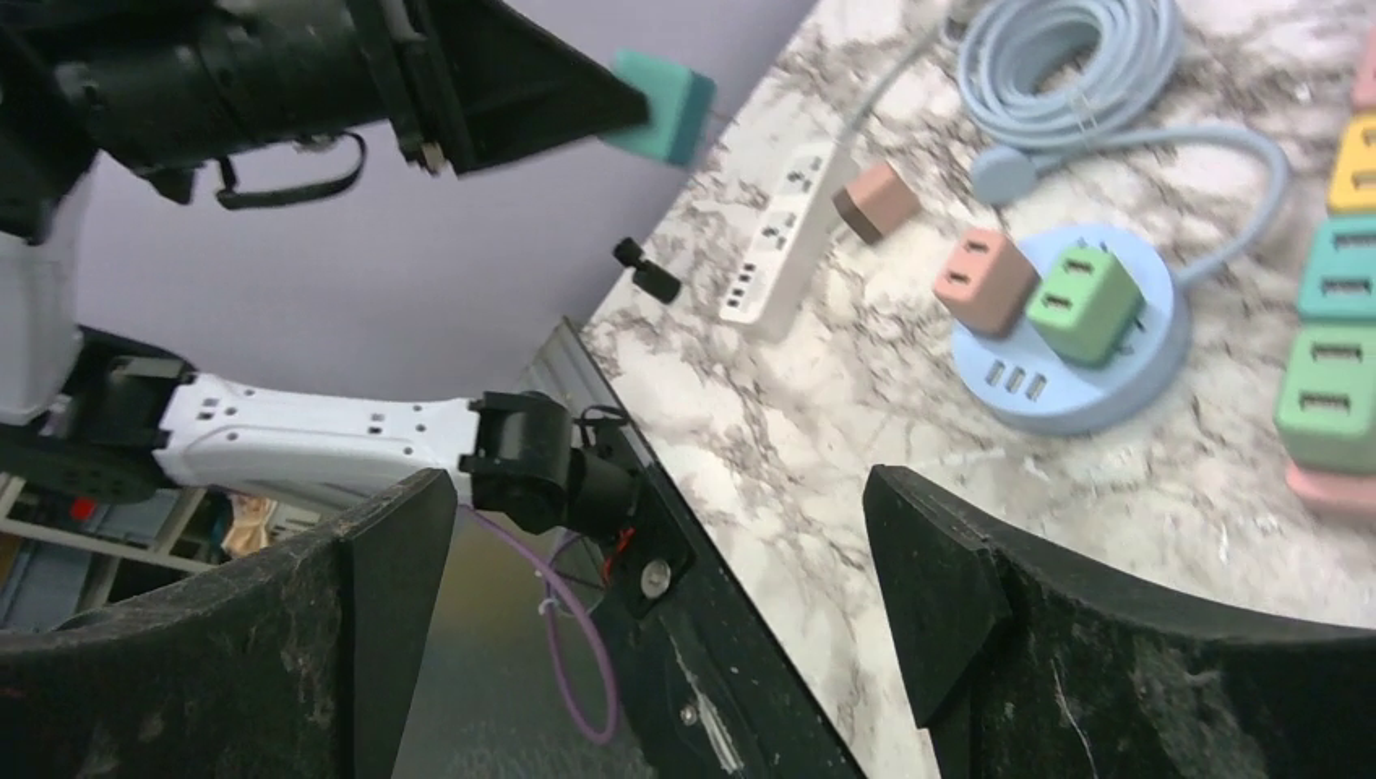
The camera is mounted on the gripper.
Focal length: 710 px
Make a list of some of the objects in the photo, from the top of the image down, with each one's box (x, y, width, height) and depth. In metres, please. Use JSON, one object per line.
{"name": "coiled gray cable", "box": [957, 0, 335, 286], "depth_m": 0.431}
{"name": "white power strip", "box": [719, 140, 139, 201], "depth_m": 0.527}
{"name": "brown cube", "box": [834, 161, 86, 84], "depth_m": 0.477}
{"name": "round blue power strip", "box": [952, 224, 239, 211], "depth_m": 0.361}
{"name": "brown cube", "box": [933, 229, 107, 109], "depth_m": 0.343}
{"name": "black plastic part", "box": [612, 237, 70, 68], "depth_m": 0.652}

